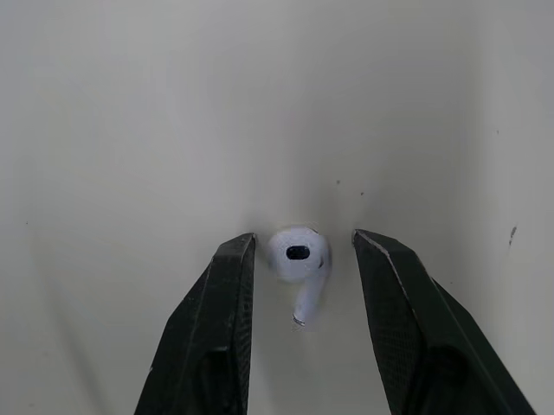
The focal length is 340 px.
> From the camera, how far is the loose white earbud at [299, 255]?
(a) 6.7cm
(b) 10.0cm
b
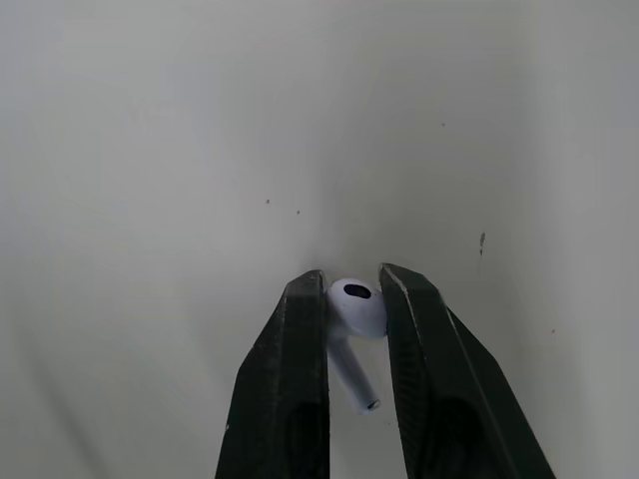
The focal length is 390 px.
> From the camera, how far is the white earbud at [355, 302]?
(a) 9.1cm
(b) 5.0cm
a
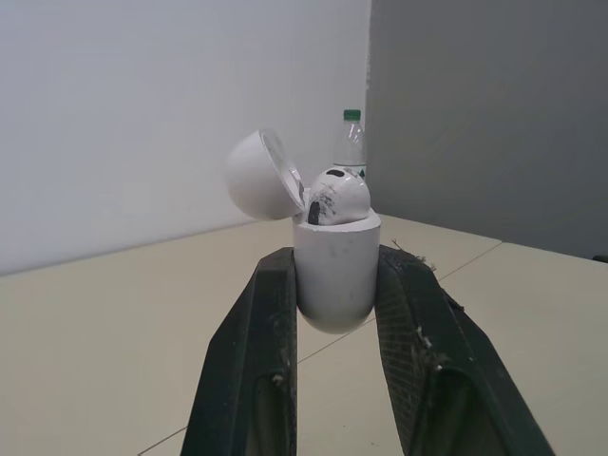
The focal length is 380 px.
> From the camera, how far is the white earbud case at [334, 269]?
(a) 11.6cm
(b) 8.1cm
b
